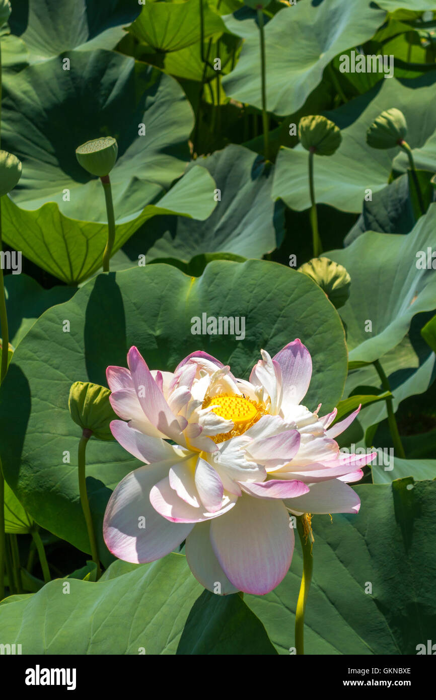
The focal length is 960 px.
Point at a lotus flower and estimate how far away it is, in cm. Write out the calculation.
Pixel: (223, 466)
Edges: (118, 484), (372, 457)
Size in pixels = √((372 − 118)² + (484 − 457)²) = 255 px
Physical size ≈ 17.3 cm
Depth = focal length × physical size ÷ size in pixels = 960 × 17.3 ÷ 255 = 65.1 cm
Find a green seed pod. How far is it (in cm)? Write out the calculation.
Pixel: (91, 409)
Edges: (77, 381), (109, 439)
Size in pixels = √((109 − 77)² + (439 − 381)²) = 66 px
Physical size ≈ 5.6 cm
Depth = focal length × physical size ÷ size in pixels = 960 × 5.6 ÷ 66 = 81.5 cm
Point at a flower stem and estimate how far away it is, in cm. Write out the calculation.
Pixel: (85, 499)
Edges: (84, 429), (96, 579)
Size in pixels = √((96 − 84)² + (579 − 429)²) = 150 px
Physical size ≈ 13.3 cm
Depth = focal length × physical size ÷ size in pixels = 960 × 13.3 ÷ 150 = 85.1 cm
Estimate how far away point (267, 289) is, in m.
0.955
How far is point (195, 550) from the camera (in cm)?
64.7
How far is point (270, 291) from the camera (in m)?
0.954
